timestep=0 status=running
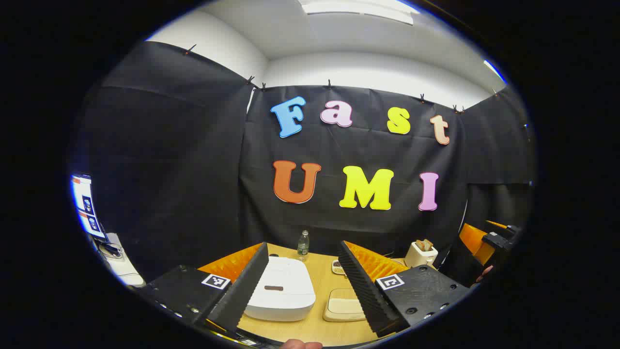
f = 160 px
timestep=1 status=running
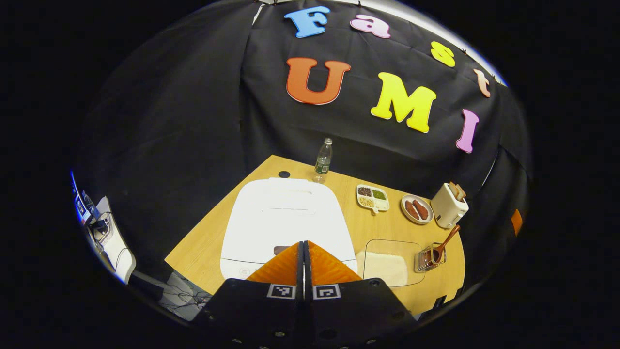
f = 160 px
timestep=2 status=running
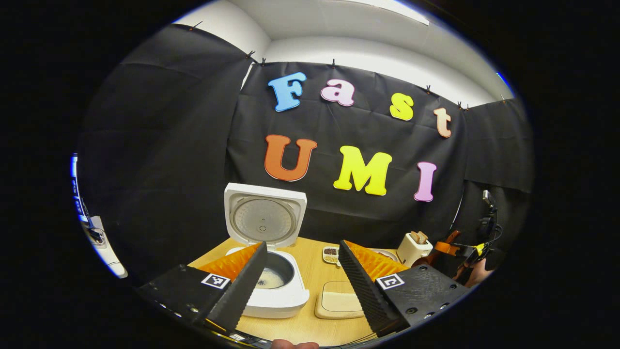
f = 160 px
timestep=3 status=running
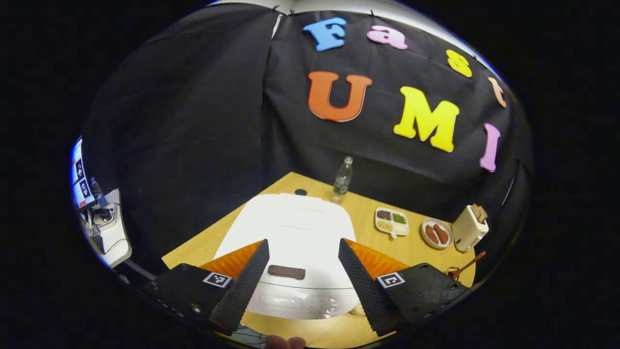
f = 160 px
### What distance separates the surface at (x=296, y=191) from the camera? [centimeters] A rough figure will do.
The camera is 71 centimetres from the surface at (x=296, y=191).

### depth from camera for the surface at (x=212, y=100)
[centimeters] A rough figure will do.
Roughly 57 centimetres.

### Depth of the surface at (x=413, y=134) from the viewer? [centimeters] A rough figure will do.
The camera is 61 centimetres from the surface at (x=413, y=134).

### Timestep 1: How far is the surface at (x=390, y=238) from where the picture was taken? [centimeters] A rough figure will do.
It's 48 centimetres away.

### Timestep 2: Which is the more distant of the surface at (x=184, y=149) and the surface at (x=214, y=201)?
The surface at (x=214, y=201) is deeper.

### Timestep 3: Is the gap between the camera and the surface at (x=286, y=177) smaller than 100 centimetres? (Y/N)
Y

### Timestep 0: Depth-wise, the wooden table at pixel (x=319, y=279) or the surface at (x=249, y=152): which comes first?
Looks like the wooden table at pixel (x=319, y=279).

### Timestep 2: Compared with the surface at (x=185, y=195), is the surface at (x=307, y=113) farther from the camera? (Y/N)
Y

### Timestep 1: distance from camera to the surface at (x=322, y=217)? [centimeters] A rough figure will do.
Roughly 31 centimetres.

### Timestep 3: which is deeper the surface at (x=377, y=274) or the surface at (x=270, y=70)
Looks like the surface at (x=270, y=70).

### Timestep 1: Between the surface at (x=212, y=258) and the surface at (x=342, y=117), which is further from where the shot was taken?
Probably the surface at (x=342, y=117).

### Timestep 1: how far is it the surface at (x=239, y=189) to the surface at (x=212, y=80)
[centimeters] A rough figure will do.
Straight line: 66 centimetres.

